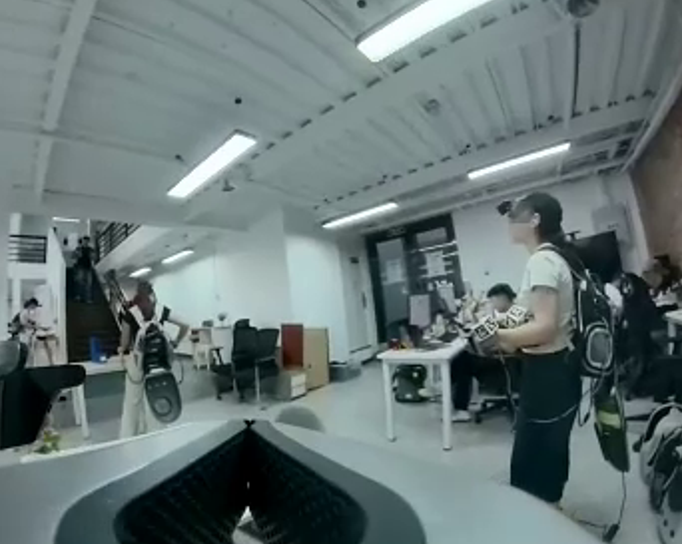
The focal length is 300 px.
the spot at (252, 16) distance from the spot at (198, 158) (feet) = 5.8
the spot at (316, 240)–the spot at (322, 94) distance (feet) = 9.7
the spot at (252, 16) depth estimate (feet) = 4.5
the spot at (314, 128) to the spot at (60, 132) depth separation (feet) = 3.6
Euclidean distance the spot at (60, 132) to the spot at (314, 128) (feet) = 7.0
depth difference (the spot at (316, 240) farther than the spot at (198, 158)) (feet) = 7.4
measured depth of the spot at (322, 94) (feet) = 7.4
